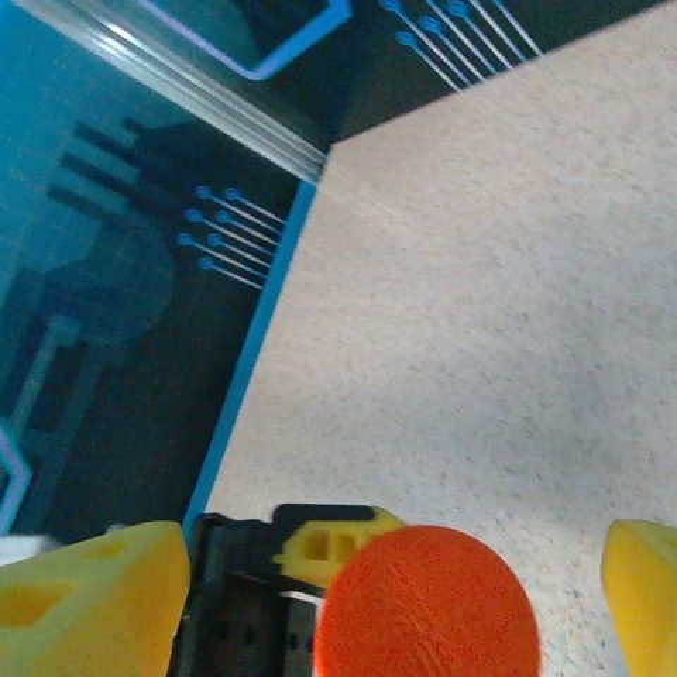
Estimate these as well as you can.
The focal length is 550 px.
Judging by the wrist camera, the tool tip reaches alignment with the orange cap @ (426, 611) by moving down.
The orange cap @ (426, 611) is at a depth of 122 millimetres.
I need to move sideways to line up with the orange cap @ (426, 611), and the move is 8 millimetres right.
